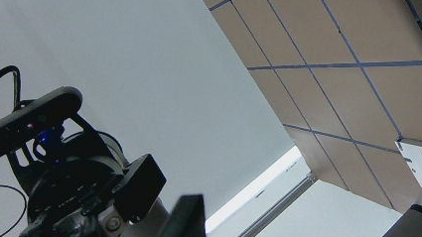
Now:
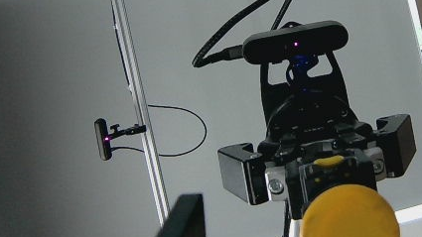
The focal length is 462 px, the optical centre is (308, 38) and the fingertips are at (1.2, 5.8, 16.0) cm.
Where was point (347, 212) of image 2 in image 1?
out of view
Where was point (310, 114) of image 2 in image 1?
[64, 186]
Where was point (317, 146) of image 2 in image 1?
[68, 220]
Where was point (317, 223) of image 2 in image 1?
out of view
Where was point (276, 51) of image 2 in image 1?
[14, 138]
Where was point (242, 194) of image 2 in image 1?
out of view
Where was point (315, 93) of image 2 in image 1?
[67, 163]
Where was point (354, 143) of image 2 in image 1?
[91, 210]
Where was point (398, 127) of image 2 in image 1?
[132, 175]
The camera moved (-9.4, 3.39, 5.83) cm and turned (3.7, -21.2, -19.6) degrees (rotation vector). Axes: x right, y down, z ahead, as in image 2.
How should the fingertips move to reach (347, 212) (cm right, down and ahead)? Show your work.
In image 1: out of view, so can't triangulate
Depth by eye ≈ 17.8 cm
Right of the camera = (x - centre x) * depth / focal length = (347 - 308) * 17.8 / 462 = 1.5 cm
Down from the camera = (y - centre y) * depth / focal length = (212 - 38) * 17.8 / 462 = 6.7 cm
From the fingertips = (right, down, depth) - fingertips = (1.5, 6.7, 17.8) - (1.2, 5.8, 16.0) = (0.3, 0.9, 1.8) cm
Would closing now pinch that exact spot? no
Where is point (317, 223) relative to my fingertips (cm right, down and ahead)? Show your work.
In image 1: out of view, so can't triangulate
Depth by eye ≈ 17.8 cm
Right of the camera = (x - centre x) * depth / focal length = (317 - 308) * 17.8 / 462 = 0.3 cm
Down from the camera = (y - centre y) * depth / focal length = (223 - 38) * 17.8 / 462 = 7.1 cm
From the fingertips = (right, down, depth) - fingertips = (0.3, 7.1, 17.8) - (1.2, 5.8, 16.0) = (-0.9, 1.3, 1.8) cm
Would closing now pinch that exact spot? no
